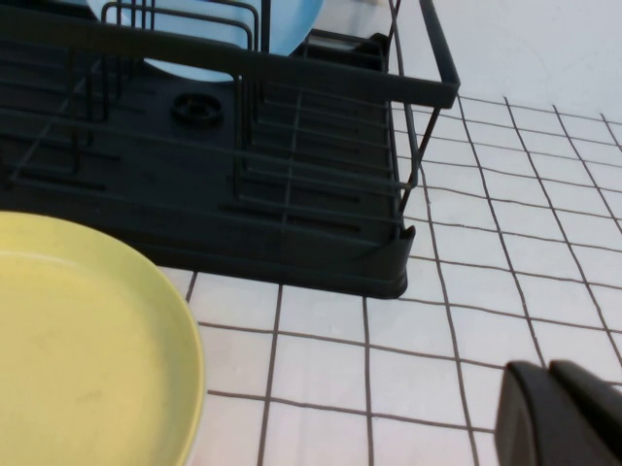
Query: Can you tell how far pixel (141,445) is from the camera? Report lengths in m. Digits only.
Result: 0.250
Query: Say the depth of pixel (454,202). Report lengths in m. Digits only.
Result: 0.458
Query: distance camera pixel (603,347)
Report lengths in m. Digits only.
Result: 0.366
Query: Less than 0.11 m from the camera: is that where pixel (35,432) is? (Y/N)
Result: N
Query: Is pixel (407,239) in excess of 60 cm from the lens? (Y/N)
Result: N
